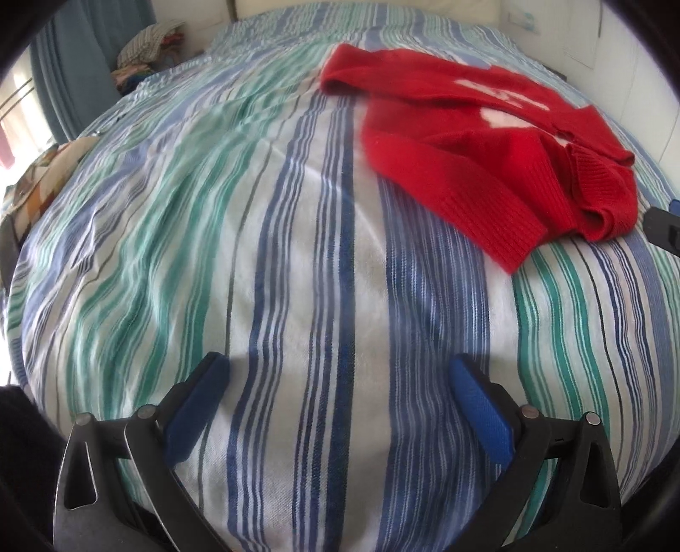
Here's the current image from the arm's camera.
<question>Need depth of point (374, 127) from the camera. Roughly is fine.</question>
<answer>7 in or so.</answer>
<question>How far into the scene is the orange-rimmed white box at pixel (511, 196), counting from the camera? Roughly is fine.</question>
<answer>I can't spot any orange-rimmed white box.</answer>
<question>how far is point (153, 249) from the sweater at pixel (489, 145) in real life
Roughly is fine.</question>
<answer>Roughly 9 in.</answer>
